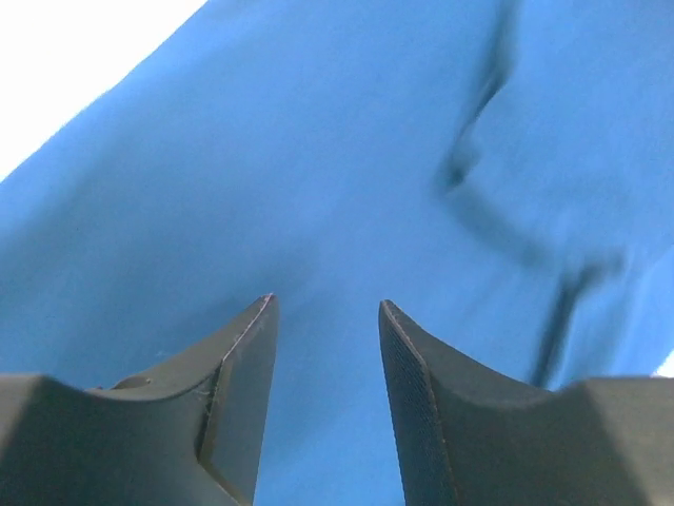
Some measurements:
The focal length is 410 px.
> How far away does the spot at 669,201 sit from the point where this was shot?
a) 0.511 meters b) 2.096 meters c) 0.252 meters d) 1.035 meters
c
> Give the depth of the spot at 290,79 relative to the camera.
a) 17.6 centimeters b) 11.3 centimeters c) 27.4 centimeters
a
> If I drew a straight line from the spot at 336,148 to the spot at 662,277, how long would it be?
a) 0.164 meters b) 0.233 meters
b
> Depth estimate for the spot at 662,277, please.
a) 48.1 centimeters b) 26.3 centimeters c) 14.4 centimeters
b
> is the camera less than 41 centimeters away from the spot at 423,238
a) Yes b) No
a
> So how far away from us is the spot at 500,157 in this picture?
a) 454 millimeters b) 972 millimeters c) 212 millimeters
c
